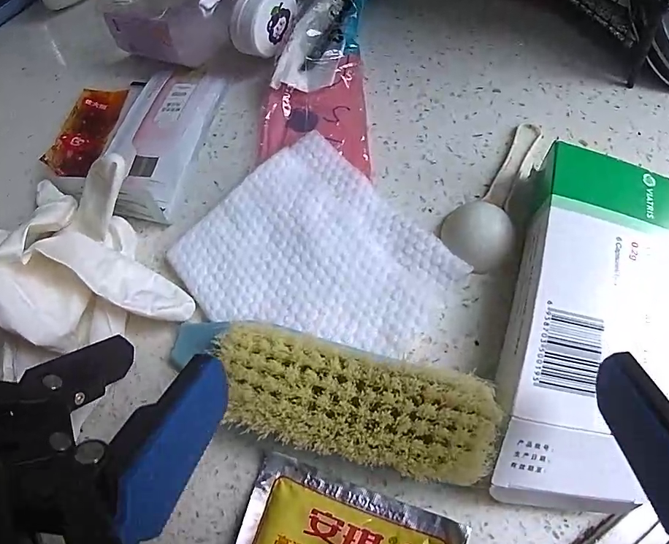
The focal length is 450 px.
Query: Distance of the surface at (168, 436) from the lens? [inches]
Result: 3
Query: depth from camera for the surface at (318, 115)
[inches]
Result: 8
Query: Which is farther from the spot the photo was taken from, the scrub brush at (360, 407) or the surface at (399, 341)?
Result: surface at (399, 341)
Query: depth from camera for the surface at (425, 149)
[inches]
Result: 7
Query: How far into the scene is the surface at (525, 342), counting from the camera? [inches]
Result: 5
